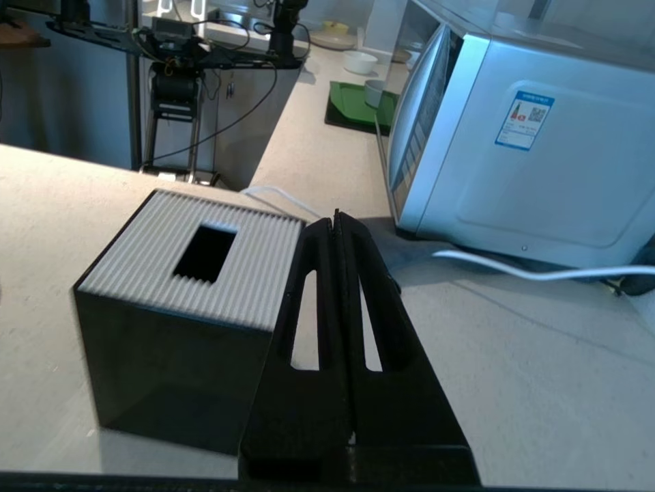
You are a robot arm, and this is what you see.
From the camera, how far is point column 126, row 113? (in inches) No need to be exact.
65 inches.
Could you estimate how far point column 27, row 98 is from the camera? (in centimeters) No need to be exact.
164 centimeters.
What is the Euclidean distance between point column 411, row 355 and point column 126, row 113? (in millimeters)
1832 millimeters.
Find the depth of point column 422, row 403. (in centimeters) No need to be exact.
7 centimeters.
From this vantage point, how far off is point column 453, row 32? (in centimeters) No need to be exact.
54 centimeters.
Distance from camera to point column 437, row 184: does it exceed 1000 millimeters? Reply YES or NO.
NO.
